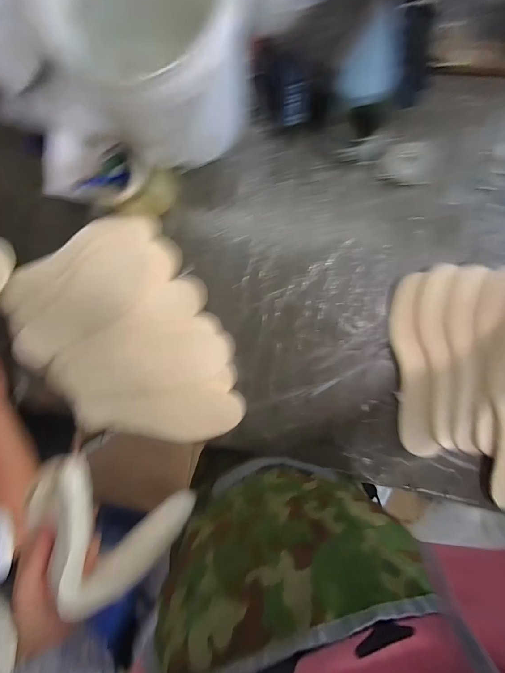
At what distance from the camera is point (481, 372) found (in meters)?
0.44

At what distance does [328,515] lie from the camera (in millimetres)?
265

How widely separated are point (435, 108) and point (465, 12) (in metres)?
0.12

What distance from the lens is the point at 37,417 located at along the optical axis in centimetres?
59.8

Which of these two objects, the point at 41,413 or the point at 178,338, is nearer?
the point at 178,338

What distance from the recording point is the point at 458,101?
1.397 ft

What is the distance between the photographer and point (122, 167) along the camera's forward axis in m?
0.46

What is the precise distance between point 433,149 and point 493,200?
0.12 metres

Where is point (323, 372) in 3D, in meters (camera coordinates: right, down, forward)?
(0.117, 0.060, 0.489)

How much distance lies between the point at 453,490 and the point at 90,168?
0.76 meters

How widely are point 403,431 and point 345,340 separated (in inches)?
6.73

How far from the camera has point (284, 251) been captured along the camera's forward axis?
480 millimetres

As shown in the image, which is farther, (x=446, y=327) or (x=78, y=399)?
(x=78, y=399)

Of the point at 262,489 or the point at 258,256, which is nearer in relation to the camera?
the point at 262,489

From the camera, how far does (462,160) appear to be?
1.432 ft

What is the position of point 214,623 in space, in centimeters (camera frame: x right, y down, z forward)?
(-2.7, 20.2, 20.8)

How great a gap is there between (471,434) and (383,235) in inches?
13.19

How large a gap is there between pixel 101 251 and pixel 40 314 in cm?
14.3

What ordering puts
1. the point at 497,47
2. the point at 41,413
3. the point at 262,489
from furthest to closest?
1. the point at 41,413
2. the point at 497,47
3. the point at 262,489

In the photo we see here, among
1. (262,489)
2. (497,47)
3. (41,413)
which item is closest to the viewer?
(262,489)

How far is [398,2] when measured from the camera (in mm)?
360

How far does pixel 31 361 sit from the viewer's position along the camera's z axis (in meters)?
0.50

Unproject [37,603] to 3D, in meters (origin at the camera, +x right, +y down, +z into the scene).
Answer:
(-0.207, 0.258, 0.286)
